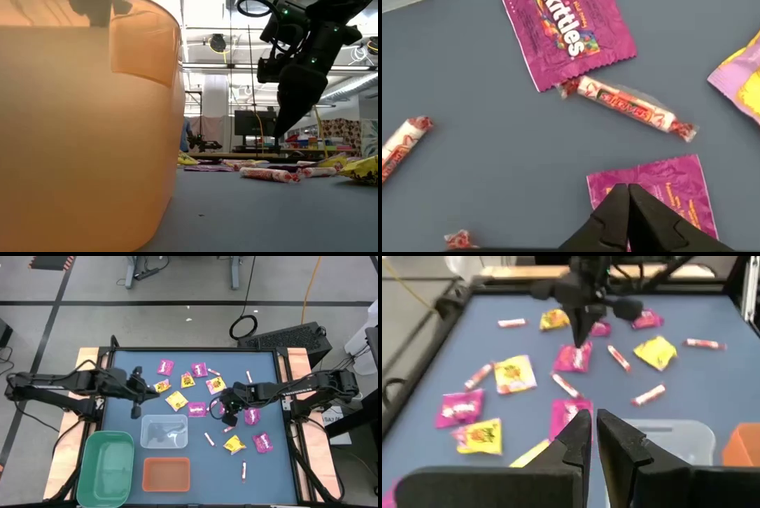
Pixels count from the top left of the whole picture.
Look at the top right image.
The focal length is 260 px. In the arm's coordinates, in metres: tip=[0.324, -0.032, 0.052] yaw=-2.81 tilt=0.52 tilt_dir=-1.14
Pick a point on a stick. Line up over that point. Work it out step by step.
Stick: pixel (623, 97)
Where the gripper would land: (626, 192)
Error right in the image ≈ -0.001 m
Error up in the image ≈ 0.058 m
Image right, in the arm's axes = (cos(yaw), sin(yaw)) = (cos(-2.81), sin(-2.81)) = (-0.946, -0.326)
Image up, in the arm's axes = (-sin(yaw), cos(yaw)) = (0.326, -0.946)
Move = error right · image right + error up · image up = -0.001 · (-0.946, -0.326) + 0.058 · (0.326, -0.946) = (0.020, -0.055) m
New position = tip + move = (0.324, -0.032) + (0.020, -0.055) = (0.344, -0.087) m
Length of the move = √(0.020² + (-0.055)²) = 0.059 m
Already lined up (within 0.02 m)? 0.059 ≥ 0.02, so no
